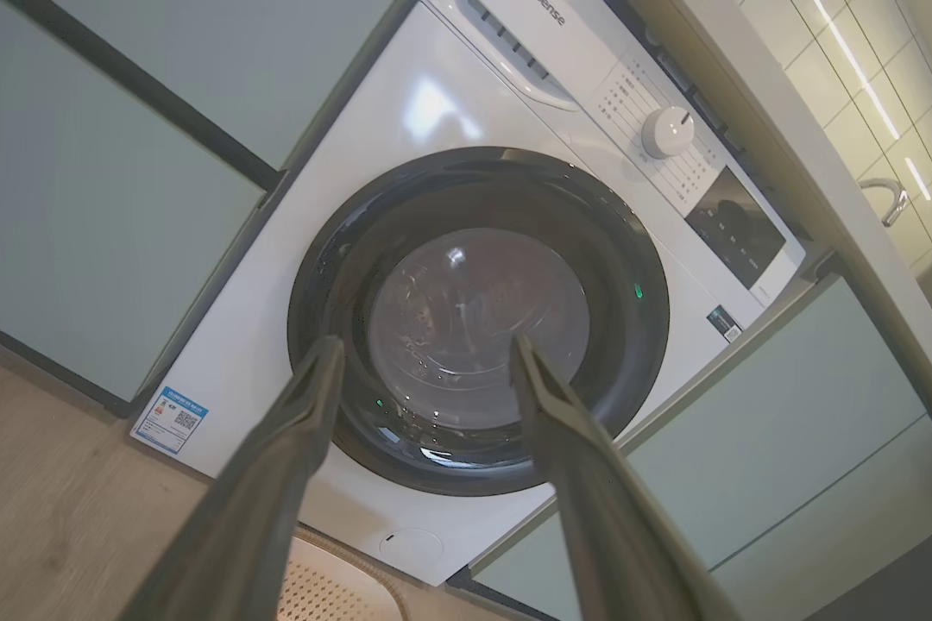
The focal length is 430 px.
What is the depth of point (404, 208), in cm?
47.3
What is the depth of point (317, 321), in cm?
52.3
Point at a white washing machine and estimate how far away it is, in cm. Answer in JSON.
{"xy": [493, 214], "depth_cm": 49.2}
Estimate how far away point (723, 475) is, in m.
0.708
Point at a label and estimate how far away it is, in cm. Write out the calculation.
Pixel: (170, 423)
Edge pixels: (152, 409), (191, 434)
Span in pixels = sqrt((191 - 152)^2 + (434 - 409)^2) = 46 px
Actual span ≈ 6.5 cm
Depth = focal length * actual span / span in pixels = 430 * 6.5 / 46 = 60.8 cm
